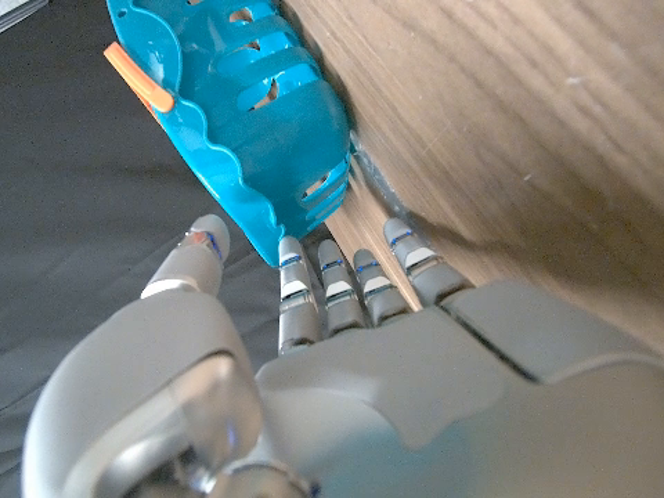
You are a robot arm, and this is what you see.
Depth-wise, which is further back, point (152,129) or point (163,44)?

Point (152,129)

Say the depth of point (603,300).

11.0 centimetres

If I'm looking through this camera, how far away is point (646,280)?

9.4 centimetres

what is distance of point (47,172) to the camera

54.8 centimetres

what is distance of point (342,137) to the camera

20.2 centimetres

